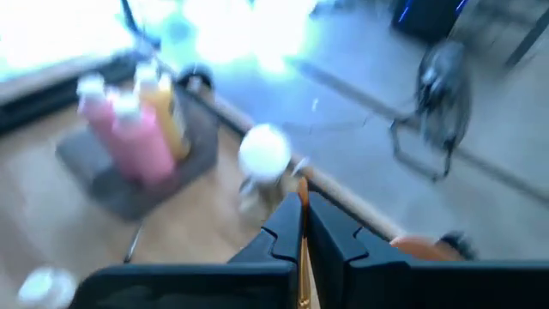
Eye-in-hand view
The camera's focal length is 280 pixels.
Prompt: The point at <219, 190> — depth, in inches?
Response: About 17.1 inches.

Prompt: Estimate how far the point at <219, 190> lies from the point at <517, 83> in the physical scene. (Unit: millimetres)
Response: About 2641 millimetres.

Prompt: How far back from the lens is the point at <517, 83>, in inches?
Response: About 83.9 inches.

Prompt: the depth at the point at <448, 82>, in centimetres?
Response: About 131.3 centimetres.

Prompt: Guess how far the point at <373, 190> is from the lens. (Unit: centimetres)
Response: About 144.5 centimetres.

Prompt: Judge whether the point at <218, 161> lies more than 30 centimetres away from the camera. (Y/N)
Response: Y.

